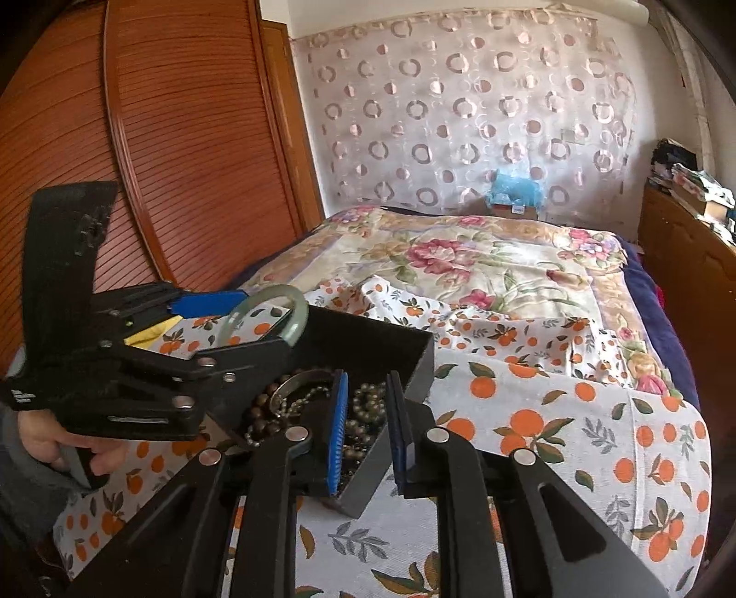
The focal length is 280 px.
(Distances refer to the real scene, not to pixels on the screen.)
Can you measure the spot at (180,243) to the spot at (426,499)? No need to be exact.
approximately 39 inches
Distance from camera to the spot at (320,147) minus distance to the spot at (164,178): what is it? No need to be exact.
approximately 51 inches
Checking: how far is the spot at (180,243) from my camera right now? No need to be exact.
approximately 31 inches
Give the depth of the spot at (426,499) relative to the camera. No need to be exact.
approximately 6 inches
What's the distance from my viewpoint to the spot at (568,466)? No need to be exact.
approximately 5 inches
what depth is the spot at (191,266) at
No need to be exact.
approximately 33 inches
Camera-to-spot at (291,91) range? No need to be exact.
approximately 64 inches
